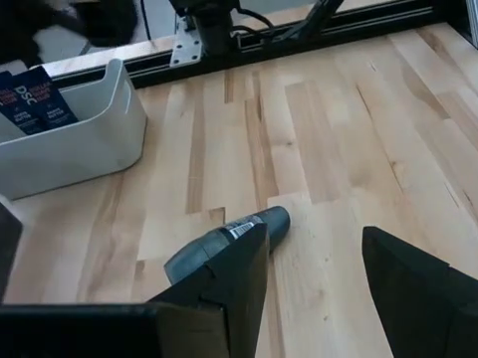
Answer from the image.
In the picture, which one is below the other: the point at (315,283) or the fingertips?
the point at (315,283)
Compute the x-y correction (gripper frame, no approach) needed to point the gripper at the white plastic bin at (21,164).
left: 30.2 cm and down: 4.6 cm
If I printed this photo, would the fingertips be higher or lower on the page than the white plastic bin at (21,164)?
lower
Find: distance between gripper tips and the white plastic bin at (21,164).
38.7 cm
